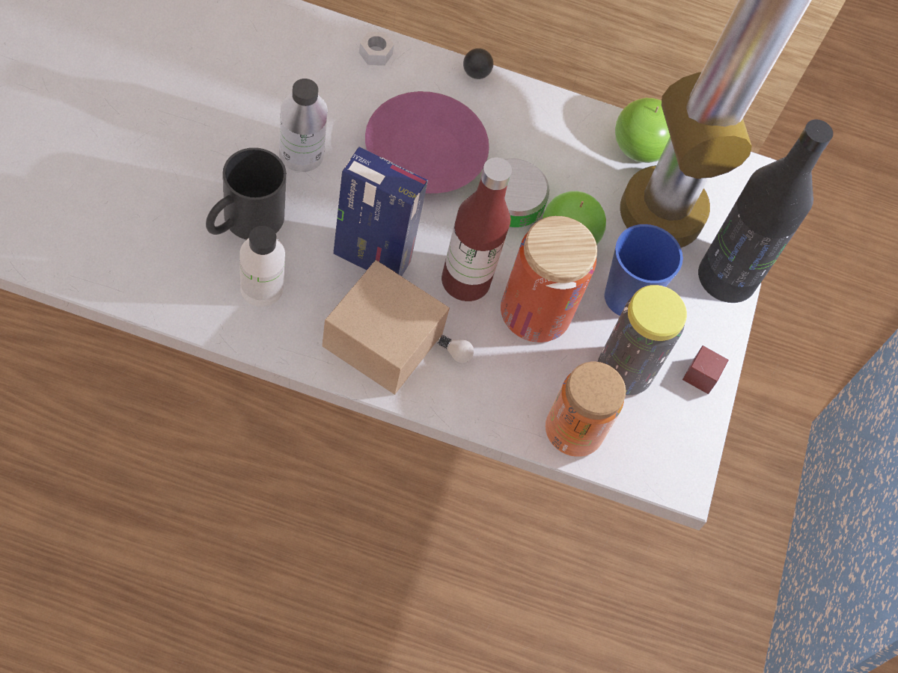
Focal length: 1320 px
**Question:** How far away does the mug @ (251,182) sit from the point where this was shot?
a) 5.2 feet
b) 9.7 feet
**Answer:** a)

**Question:** How far away does the bottle @ (763,219) sit from the point where this was shot?
a) 1.2 feet
b) 0.6 feet
c) 4.8 feet
d) 2.4 feet
**Answer:** c)

**Question:** How far away does the box @ (378,212) sit from the point where this was shot?
a) 4.8 feet
b) 2.3 feet
**Answer:** a)

**Question:** How far away does the nut @ (379,42) sit from the point where this was shot?
a) 3.1 feet
b) 5.7 feet
**Answer:** b)

**Question:** How far away does the spot at pixel (704,264) sit from the point where this was shot?
a) 3.0 feet
b) 5.3 feet
**Answer:** b)

**Question:** How far away does the spot at pixel (516,47) sit from the point where this was shot?
a) 3.8 feet
b) 6.8 feet
c) 2.1 feet
**Answer:** b)

**Question:** What's the range from the camera to the spot at pixel (723,63)?
a) 4.6 feet
b) 3.0 feet
**Answer:** a)

